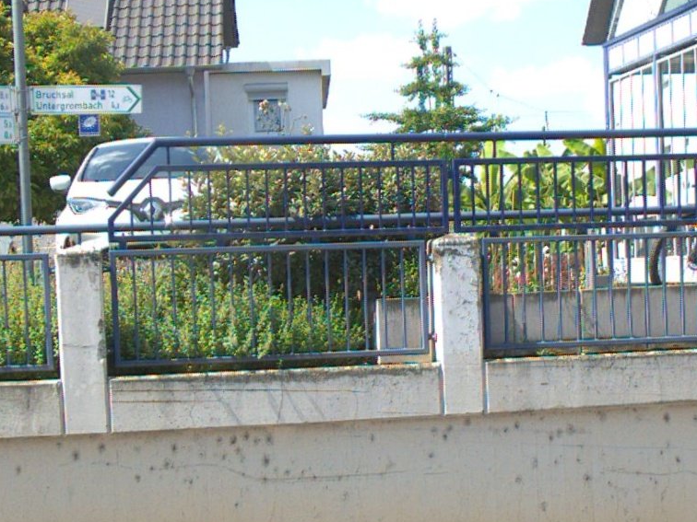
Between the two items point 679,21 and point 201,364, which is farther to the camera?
point 679,21

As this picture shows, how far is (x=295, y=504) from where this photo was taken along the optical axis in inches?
398

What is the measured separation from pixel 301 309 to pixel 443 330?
107 centimetres

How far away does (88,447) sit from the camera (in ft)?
32.6

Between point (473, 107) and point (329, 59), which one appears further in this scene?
point (473, 107)

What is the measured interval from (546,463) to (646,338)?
1.12m

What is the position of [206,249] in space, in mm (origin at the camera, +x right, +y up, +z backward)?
(-1066, 78, -11268)

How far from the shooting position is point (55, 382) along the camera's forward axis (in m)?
9.77

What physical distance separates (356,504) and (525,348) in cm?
159

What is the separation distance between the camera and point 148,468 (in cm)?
993

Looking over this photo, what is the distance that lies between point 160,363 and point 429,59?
4473 centimetres

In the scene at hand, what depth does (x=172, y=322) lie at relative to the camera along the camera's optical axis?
10.5m

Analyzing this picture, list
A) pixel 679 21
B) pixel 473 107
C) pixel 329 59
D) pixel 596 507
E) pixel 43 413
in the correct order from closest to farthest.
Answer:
pixel 43 413
pixel 596 507
pixel 679 21
pixel 329 59
pixel 473 107

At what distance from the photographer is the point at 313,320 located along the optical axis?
10.3 m

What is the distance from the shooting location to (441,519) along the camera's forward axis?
403 inches

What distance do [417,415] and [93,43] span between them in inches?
655

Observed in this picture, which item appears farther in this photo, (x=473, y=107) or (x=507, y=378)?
(x=473, y=107)

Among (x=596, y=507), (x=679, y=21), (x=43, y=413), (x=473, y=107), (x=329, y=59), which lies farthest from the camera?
(x=473, y=107)

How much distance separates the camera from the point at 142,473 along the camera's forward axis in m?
9.96

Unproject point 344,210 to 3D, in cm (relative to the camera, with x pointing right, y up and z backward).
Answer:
(-3, 34, -1067)

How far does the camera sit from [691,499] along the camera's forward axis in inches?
414

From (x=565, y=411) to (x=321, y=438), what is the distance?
5.70 ft

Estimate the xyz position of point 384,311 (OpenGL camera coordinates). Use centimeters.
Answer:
(25, -34, -1049)
